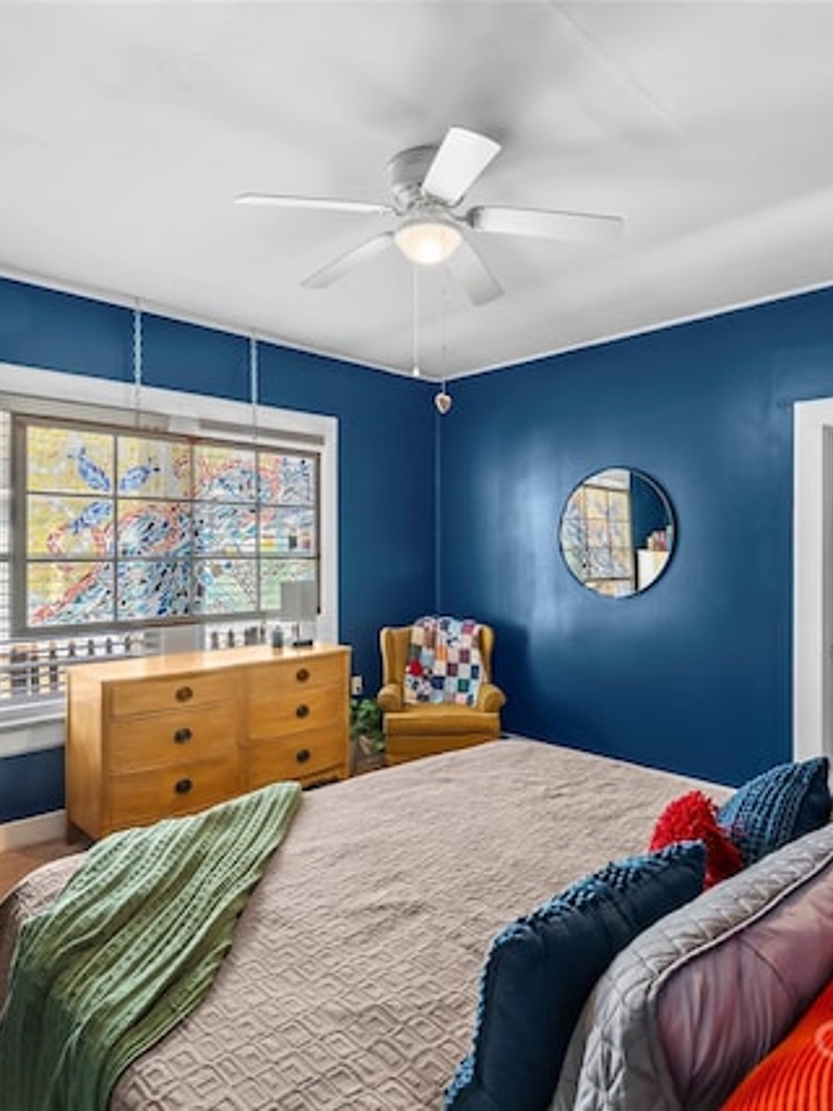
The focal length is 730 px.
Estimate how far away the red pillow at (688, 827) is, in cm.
126.2
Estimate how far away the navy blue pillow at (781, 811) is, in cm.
138.3
